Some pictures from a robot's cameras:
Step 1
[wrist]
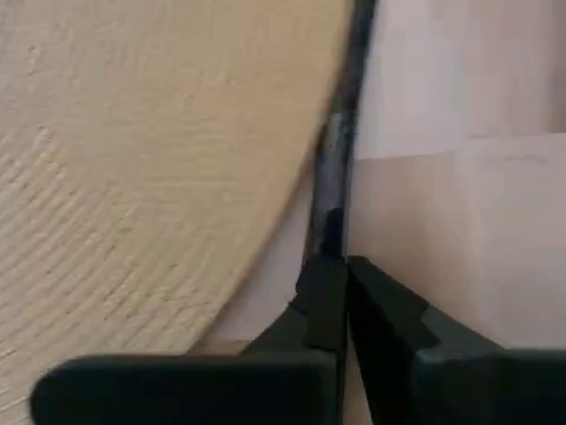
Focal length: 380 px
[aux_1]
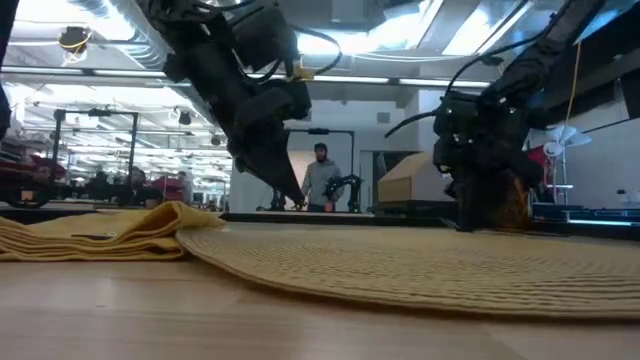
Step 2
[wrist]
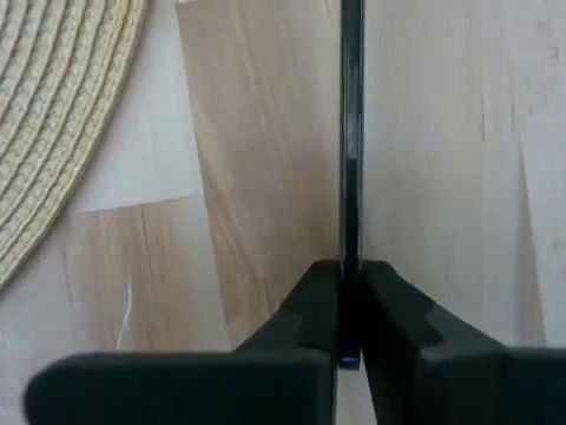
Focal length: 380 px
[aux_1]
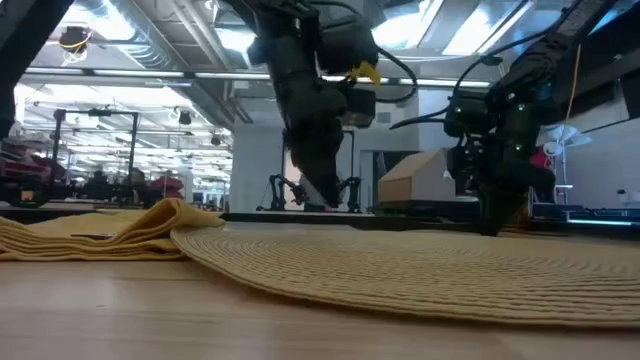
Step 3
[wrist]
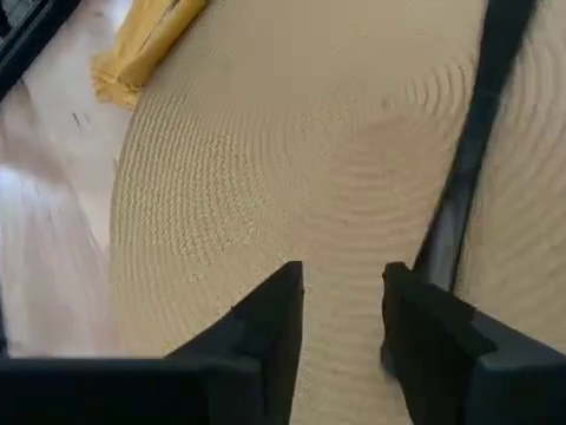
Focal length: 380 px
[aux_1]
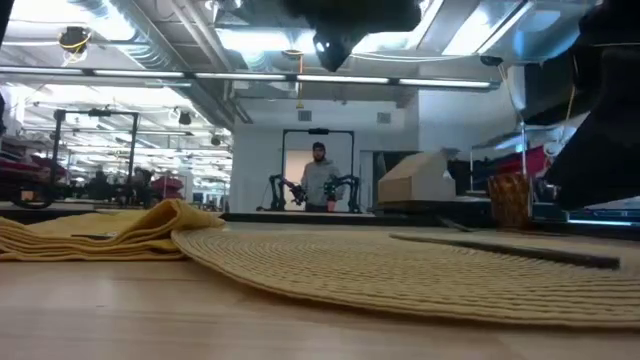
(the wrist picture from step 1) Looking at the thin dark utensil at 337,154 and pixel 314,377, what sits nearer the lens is pixel 314,377.
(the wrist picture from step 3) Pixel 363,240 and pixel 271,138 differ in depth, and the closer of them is pixel 363,240.
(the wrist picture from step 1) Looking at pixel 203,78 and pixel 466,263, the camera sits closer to pixel 466,263.
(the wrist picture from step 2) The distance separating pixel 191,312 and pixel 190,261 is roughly 0.013 m.
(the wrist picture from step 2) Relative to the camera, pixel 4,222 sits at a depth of 0.094 m.
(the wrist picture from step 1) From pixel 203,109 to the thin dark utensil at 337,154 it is 0.042 m.
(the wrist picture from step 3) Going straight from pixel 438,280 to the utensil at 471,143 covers 0.056 m.
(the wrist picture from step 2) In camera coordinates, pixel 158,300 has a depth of 0.094 m.
